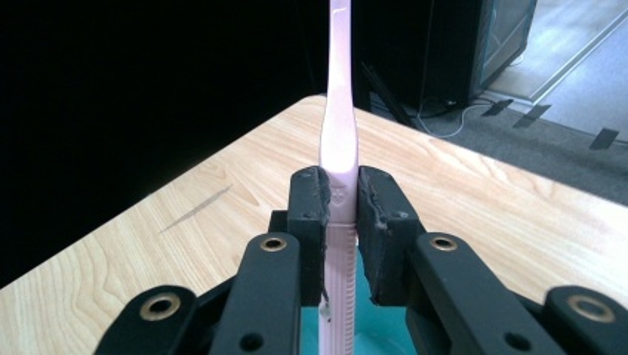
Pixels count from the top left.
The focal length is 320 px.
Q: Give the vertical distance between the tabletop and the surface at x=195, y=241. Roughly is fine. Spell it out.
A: zero millimetres
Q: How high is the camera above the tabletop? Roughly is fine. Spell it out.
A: two hundred thirty-seven millimetres
